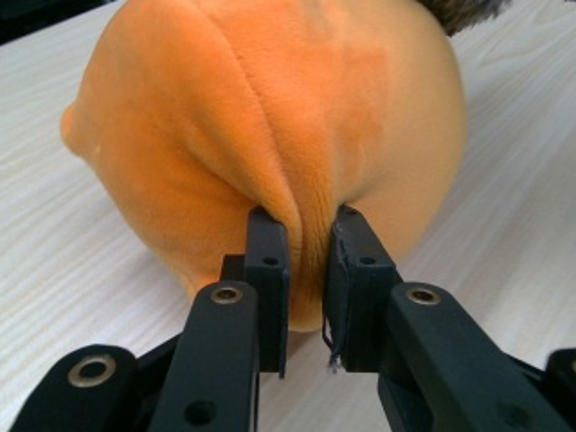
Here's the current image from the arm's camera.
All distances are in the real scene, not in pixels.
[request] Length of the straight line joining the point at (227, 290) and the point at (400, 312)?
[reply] Going straight from the point at (227, 290) to the point at (400, 312) covers 3.1cm.
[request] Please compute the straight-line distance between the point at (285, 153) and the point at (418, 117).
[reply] As the crow flies, the point at (285, 153) to the point at (418, 117) is 5.7cm.
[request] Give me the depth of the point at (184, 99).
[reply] From the lens, the point at (184, 99) is about 8.9cm away.
